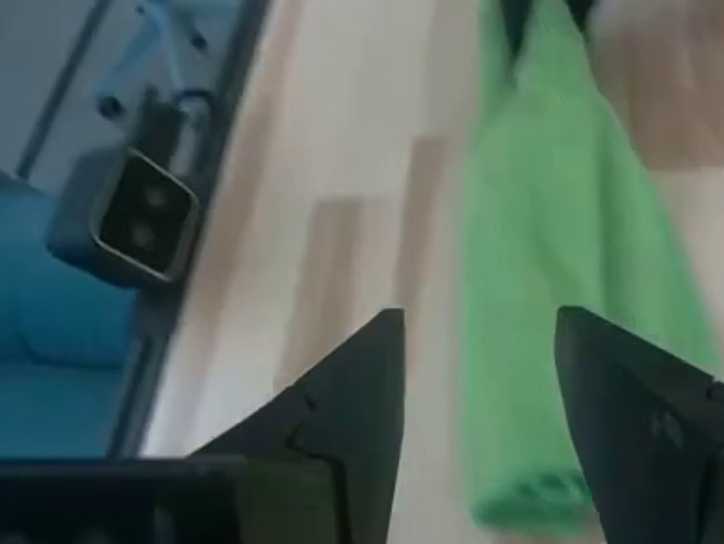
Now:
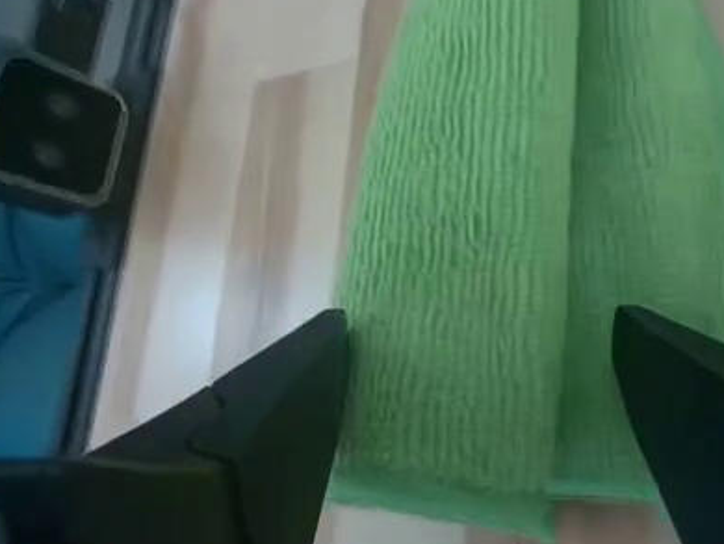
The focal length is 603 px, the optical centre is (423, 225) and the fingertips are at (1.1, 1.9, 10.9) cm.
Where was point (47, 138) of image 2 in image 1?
[142, 222]
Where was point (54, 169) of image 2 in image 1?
[143, 248]
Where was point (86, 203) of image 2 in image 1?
[161, 277]
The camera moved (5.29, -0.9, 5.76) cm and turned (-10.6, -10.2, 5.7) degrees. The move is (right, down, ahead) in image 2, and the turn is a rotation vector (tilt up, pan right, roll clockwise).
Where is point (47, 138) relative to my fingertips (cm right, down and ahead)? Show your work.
In image 1: (142, 222)
Lens distortion: small
Without the rotation = (142, 222) rotated by (10.6, 10.2, -5.7) degrees = (257, 134)
Shift in x = 257 − 47 = 210 px
Pixels from centre = 257 − 423 = -166 px
Depth = (focal length × move right − pixels from centre × move ahead) / shift = (603 × 5.29 − (-166) × 5.76) / 210 = (3189.87 − (-956.16)) / 210 = 4146.03 / 210 = 19.7 cm
Right of the camera ≈ -12.4 cm
Down from the camera ≈ -2.9 cm
From the fingertips = (right, down, depth) − fingertips = (-12.4, -2.9, 19.7) − (1.1, 1.9, 10.9) = (-13.5, -4.8, 8.8) cm
Between the fingers? no
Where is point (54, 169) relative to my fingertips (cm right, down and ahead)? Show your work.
In image 1: (143, 248)
Lens distortion: small
Without the rotation = (143, 248) rotated by (10.6, 10.2, -5.7) degrees = (262, 159)
Shift in x = 262 − 54 = 208 px
Pixels from centre = 262 − 423 = -161 px
Depth = (focal length × move right − pixels from centre × move ahead) / shift = (603 × 5.29 − (-161) × 5.76) / 208 = (3189.87 − (-927.36)) / 208 = 4117.23 / 208 = 19.8 cm
Right of the camera = (x − centre x) × depth / focal length = (54 − 423) × 19.8 / 603 = -12.1 cm
Down from the camera = (y − centre y) × depth / focal length = (169 − 225) × 19.8 / 603 = -1.8 cm
From the fingertips = (right, down, depth) − fingertips = (-12.1, -1.8, 19.8) − (1.1, 1.9, 10.9) = (-13.2, -3.7, 8.9) cm
Between the fingers? no
